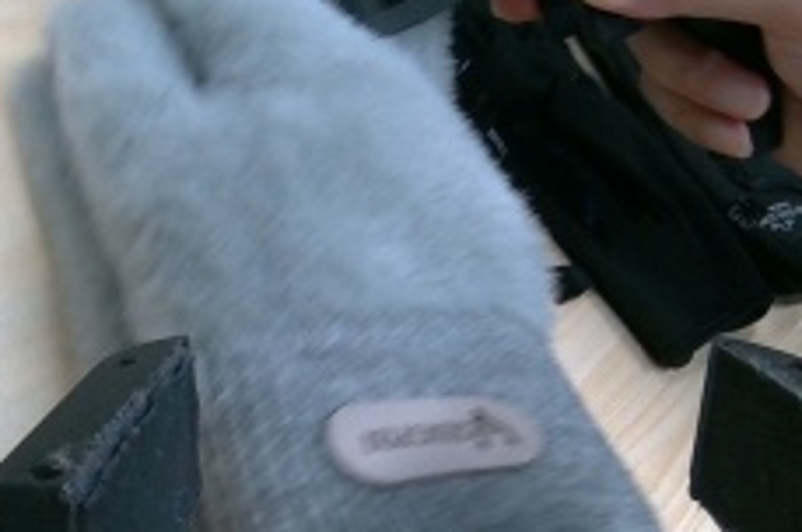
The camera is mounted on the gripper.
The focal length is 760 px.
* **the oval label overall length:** 3.5 cm.
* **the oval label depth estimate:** 12.9 cm.
